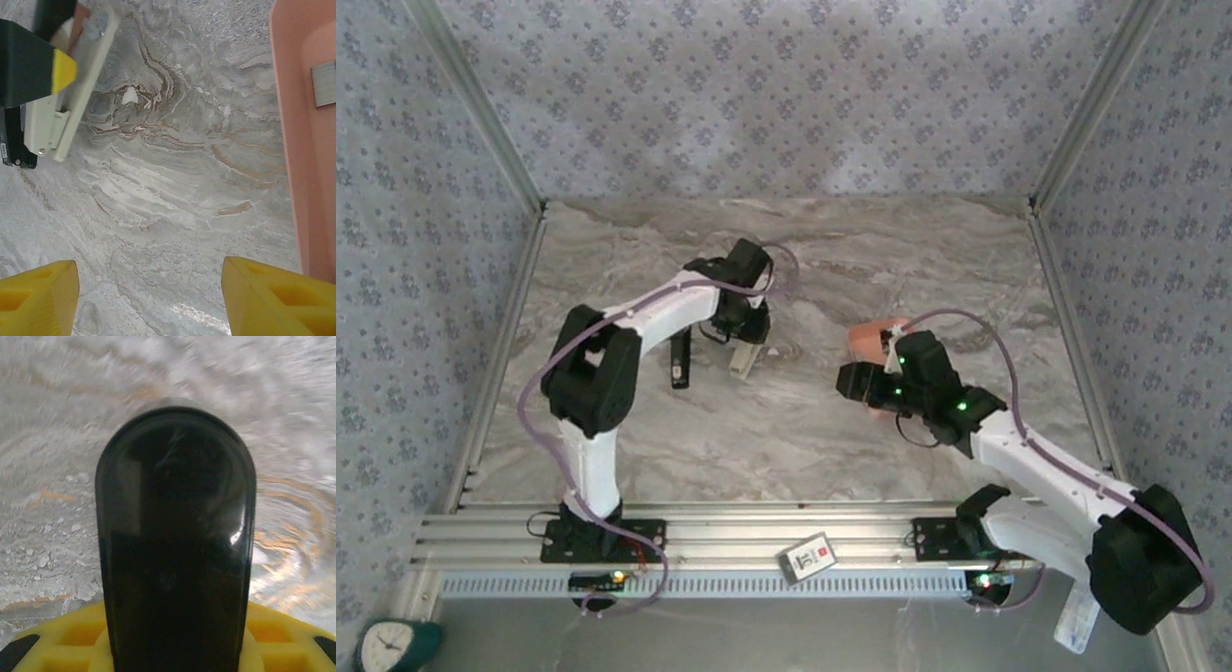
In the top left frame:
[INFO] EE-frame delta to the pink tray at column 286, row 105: right: 3 inches, up: 2 inches, forward: 3 inches
